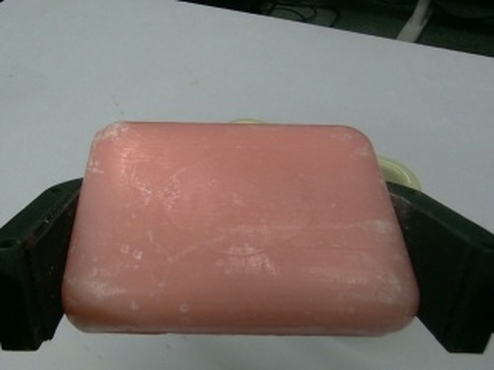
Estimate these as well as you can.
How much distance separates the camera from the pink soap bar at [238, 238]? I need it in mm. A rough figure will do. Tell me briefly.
The pink soap bar at [238, 238] is at a depth of 70 mm.

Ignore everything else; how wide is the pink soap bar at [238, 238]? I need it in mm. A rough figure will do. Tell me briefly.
In reality, the pink soap bar at [238, 238] is 48 mm wide.

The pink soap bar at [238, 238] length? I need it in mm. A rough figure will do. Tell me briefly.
Tip to tip, the pink soap bar at [238, 238] measures about 71 mm.

